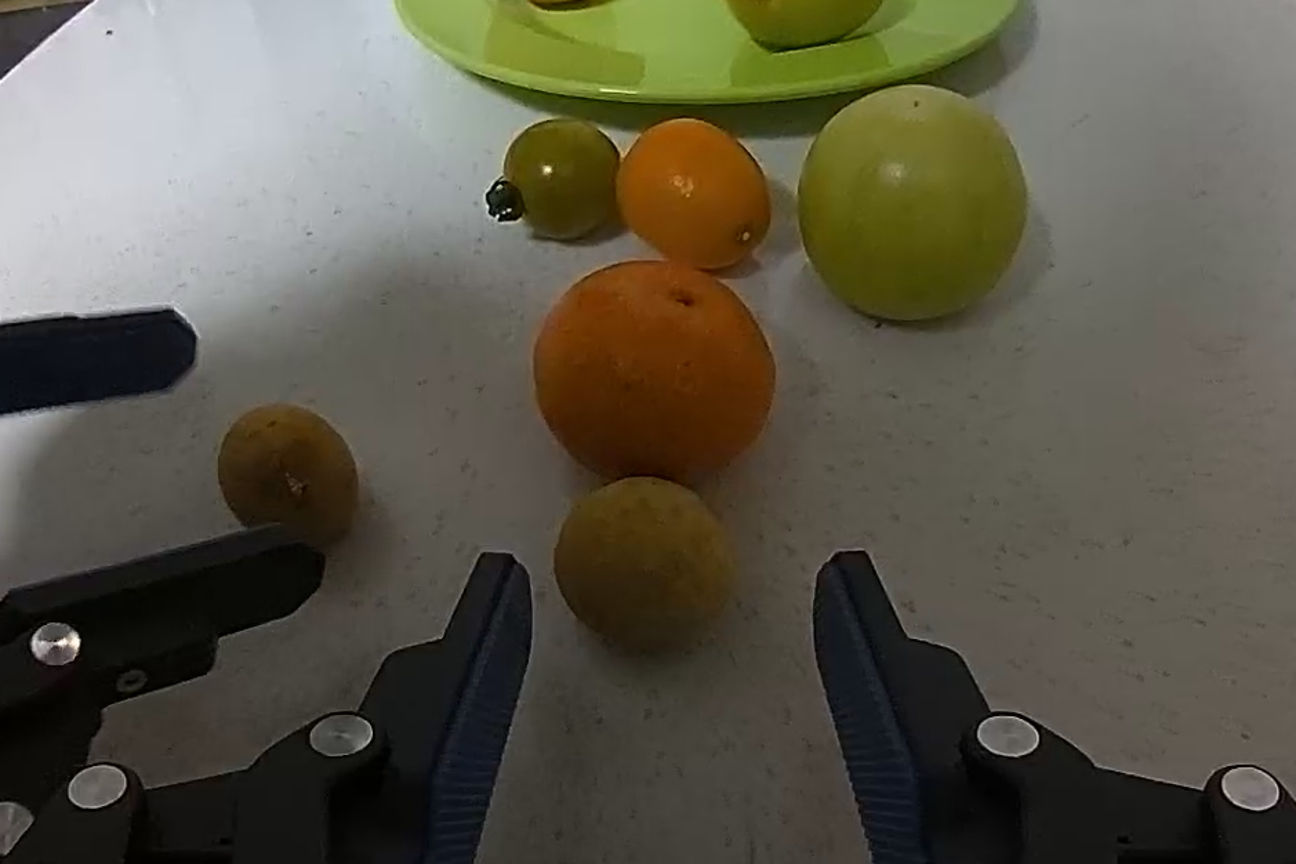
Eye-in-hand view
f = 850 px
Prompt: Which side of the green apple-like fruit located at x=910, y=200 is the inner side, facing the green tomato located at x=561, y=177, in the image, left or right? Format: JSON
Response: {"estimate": "left"}

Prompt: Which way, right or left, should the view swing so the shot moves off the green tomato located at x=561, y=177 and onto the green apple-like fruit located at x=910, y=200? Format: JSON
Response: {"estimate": "right"}

